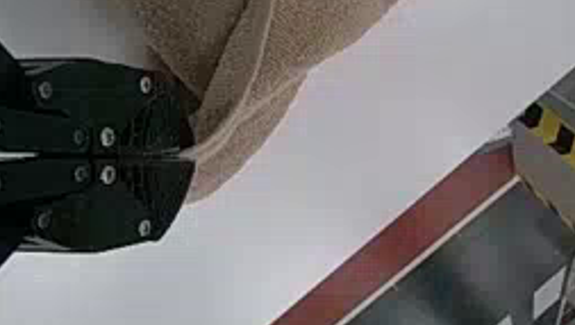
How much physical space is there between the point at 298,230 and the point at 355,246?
0.315ft

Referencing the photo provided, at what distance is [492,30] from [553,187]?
2351 millimetres

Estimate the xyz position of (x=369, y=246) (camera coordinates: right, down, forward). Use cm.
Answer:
(41.5, 42.0, 245.0)

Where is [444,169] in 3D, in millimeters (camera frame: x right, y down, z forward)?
(159, 7, 483)

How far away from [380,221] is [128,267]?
0.242 meters

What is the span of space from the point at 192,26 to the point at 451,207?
2.634 m

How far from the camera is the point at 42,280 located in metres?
0.316

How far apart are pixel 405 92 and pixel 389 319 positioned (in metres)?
3.337

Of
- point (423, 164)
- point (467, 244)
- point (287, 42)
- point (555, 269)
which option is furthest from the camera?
point (555, 269)

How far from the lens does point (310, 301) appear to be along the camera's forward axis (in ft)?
8.251

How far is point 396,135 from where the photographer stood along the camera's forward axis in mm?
401

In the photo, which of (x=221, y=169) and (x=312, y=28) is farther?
(x=221, y=169)

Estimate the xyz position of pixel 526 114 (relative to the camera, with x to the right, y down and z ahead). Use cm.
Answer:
(108.8, -21.8, 211.7)

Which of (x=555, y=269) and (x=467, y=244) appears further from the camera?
(x=555, y=269)

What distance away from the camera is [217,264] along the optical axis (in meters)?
0.396

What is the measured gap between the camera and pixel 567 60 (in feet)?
1.510

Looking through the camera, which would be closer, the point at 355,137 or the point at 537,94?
the point at 355,137

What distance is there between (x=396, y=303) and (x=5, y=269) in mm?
3247

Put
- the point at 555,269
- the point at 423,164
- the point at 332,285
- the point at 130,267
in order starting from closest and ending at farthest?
1. the point at 130,267
2. the point at 423,164
3. the point at 332,285
4. the point at 555,269

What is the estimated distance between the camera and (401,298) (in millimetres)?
3252

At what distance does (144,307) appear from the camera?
0.386m

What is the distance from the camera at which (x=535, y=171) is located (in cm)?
242.4

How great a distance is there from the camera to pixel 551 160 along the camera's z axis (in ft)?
7.012
